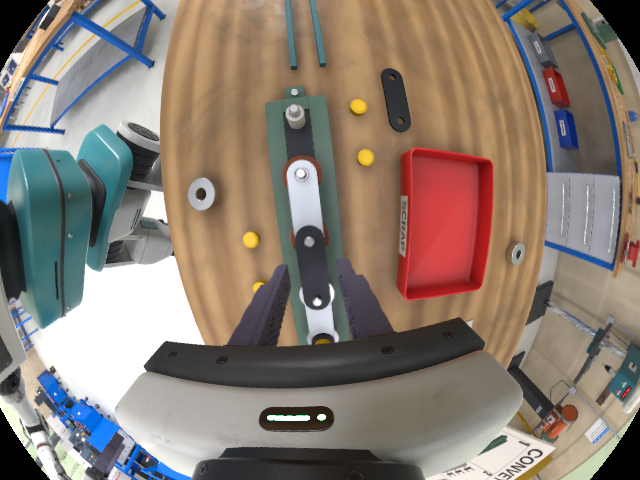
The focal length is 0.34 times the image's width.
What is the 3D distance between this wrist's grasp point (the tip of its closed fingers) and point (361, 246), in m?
0.085

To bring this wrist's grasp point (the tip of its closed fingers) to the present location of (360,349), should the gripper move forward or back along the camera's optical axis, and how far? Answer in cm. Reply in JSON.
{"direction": "back", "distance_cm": 13.9}

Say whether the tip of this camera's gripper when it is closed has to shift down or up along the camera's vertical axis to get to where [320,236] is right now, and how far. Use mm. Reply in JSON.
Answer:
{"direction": "up", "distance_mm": 35}

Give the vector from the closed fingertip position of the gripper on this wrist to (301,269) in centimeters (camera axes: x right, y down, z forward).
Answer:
(-1.2, -0.2, 1.0)

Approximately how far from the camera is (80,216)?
0.165 m

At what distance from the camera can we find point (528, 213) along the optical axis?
10.14 inches

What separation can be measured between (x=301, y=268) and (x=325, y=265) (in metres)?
0.024

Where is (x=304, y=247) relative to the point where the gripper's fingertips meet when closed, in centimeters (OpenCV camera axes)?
(-0.9, -2.4, 0.5)

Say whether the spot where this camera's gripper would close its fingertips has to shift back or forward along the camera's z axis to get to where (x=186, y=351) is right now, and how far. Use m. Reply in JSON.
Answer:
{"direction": "back", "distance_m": 0.138}

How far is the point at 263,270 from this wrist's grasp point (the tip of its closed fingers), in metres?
0.091

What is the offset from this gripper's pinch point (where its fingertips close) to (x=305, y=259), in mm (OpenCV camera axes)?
(-8, -12, 8)

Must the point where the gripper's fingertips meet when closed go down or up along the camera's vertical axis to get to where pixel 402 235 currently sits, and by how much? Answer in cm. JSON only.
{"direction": "up", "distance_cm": 3.7}

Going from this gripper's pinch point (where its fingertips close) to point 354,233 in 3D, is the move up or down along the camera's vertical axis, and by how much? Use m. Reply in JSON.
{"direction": "up", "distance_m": 0.039}

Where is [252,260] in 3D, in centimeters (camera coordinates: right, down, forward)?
(-8.5, 2.6, 26.5)

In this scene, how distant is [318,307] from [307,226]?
88mm

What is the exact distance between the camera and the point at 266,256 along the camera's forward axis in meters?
0.264

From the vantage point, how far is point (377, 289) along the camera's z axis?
27.7cm

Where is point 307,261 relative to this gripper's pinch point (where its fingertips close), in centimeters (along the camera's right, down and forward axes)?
(-0.6, -1.0, 0.8)

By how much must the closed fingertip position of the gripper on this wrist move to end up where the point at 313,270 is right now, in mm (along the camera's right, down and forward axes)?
(0, -1, 11)

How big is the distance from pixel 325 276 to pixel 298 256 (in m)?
0.034
